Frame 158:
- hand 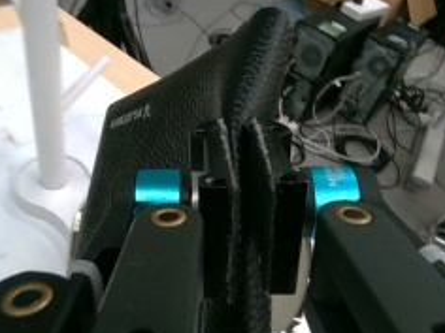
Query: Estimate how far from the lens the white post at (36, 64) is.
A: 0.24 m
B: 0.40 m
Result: A
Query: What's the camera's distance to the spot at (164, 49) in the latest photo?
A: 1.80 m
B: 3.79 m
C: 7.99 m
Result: A
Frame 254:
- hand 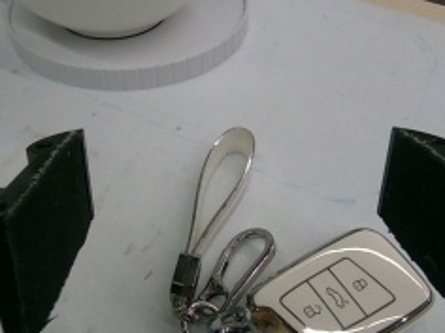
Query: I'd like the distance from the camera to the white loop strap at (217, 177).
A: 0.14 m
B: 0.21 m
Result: B
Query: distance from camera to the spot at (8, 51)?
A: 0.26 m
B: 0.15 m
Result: A
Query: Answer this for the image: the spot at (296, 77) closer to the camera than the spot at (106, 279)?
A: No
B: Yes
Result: A
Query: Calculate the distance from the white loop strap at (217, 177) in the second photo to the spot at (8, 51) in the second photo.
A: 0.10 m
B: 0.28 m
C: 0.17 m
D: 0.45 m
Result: C
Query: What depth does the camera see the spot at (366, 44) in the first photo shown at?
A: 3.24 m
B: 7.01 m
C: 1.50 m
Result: C
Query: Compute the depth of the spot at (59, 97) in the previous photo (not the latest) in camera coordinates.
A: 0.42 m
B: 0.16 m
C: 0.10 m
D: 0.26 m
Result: D
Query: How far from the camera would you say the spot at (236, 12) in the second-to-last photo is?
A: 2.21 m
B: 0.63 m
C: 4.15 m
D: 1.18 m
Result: A
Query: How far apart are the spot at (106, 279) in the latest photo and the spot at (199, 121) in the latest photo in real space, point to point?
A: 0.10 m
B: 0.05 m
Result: A
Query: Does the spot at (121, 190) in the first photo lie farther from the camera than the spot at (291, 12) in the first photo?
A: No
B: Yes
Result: A
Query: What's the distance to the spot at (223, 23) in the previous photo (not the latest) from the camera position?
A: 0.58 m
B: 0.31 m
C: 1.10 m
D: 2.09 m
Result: D
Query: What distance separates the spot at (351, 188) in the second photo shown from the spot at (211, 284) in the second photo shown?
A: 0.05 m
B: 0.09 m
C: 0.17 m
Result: B
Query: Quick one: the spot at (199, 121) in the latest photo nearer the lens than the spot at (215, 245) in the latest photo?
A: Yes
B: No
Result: B
